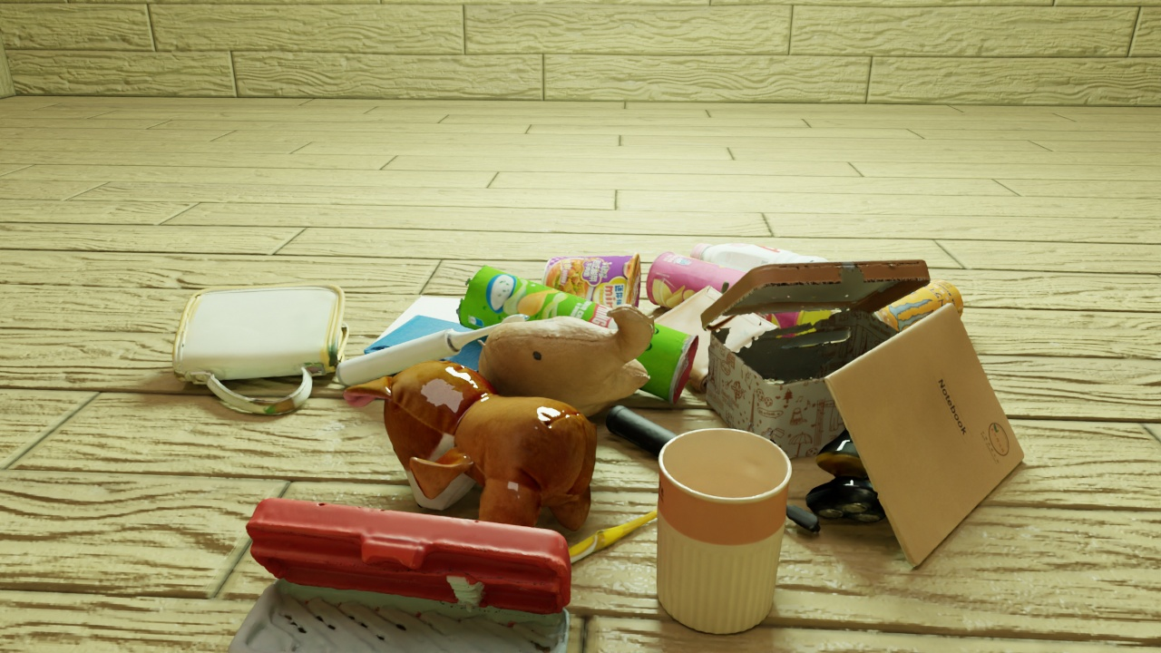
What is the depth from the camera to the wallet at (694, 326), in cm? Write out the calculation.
Edges: (689, 386), (764, 318)
Physical span parallel to the image plane ≈ 10.7 cm
Span in pixels = √((764 − 689)² + (386 − 318)²) = 101 px
Focal length ≈ 830 px
Depth = focal length × physical span / span in pixels = 830 × 10.7 / 101 = 87.9 cm
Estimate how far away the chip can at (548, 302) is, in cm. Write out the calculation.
Edges: (467, 292), (690, 372)
Physical span parallel to the image plane ≈ 23.6 cm
Span in pixels = √((690 − 467)² + (372 − 292)²) = 237 px
Depth = focal length × physical span / span in pixels = 830 × 23.6 / 237 = 82.6 cm
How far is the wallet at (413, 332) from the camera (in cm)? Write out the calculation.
Edges: (364, 350), (478, 368)
Physical span parallel to the image plane ≈ 12.0 cm
Span in pixels = √((478 − 364)² + (368 − 350)²) = 115 px
Depth = focal length × physical span / span in pixels = 830 × 12.0 / 115 = 86.6 cm
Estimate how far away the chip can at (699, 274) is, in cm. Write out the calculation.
Edges: (646, 280), (830, 312)
Physical span parallel to the image plane ≈ 21.6 cm
Span in pixels = √((830 − 646)² + (312 − 280)²) = 187 px
Depth = focal length × physical span / span in pixels = 830 × 21.6 / 187 = 95.9 cm
